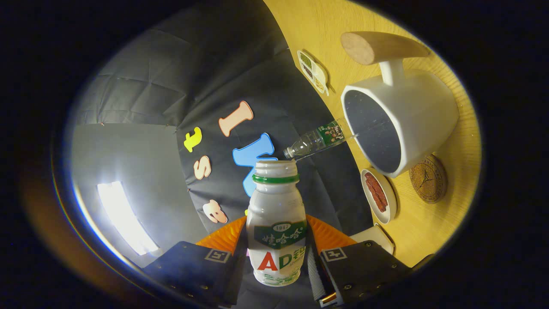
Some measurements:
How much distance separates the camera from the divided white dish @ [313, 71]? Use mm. 337
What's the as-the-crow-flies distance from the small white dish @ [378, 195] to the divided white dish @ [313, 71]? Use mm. 435
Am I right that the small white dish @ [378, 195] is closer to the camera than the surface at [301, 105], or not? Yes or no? Yes.
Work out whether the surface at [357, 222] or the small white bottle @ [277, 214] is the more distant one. surface at [357, 222]
